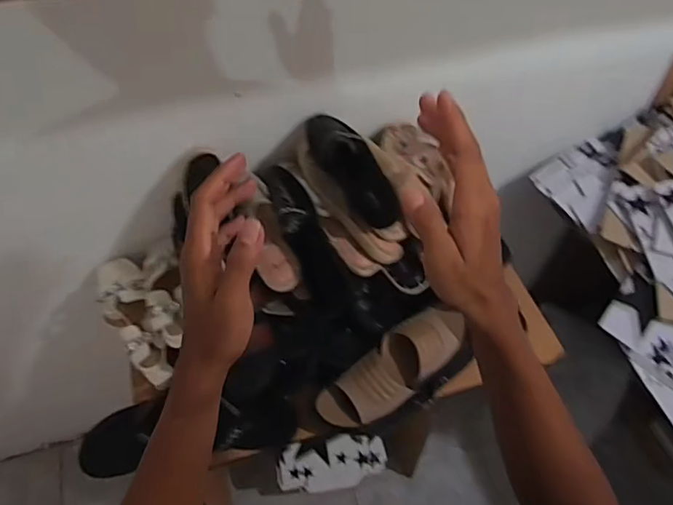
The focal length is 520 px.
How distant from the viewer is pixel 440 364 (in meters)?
0.857

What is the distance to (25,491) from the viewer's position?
1604mm

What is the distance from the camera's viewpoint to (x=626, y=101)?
1175mm

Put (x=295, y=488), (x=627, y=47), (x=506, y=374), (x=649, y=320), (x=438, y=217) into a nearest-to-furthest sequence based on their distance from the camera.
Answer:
1. (x=438, y=217)
2. (x=506, y=374)
3. (x=649, y=320)
4. (x=627, y=47)
5. (x=295, y=488)

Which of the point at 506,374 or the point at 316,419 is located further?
the point at 316,419

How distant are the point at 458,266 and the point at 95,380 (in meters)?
1.577

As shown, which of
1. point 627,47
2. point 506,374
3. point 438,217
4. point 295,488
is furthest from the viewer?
point 295,488

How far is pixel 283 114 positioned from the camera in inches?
34.03

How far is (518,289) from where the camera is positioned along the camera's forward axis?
41.13 inches

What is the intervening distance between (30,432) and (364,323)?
1276 mm

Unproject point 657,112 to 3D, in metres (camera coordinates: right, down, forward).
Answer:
(0.715, -0.312, 1.161)

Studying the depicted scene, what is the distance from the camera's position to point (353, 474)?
4.487ft

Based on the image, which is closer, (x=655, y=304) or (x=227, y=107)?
(x=227, y=107)

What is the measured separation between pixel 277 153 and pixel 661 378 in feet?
2.630

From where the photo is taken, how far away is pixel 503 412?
446mm

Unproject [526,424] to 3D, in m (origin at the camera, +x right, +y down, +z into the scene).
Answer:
(0.159, 0.144, 0.436)

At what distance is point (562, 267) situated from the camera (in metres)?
1.697

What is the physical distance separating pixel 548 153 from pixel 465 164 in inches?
37.87

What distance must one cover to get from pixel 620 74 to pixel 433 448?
3.808 feet

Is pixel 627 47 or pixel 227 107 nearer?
pixel 227 107

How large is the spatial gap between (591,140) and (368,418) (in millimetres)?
841

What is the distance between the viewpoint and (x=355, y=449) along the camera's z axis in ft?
4.513

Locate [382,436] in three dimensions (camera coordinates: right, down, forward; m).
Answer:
(0.122, 0.493, 1.393)
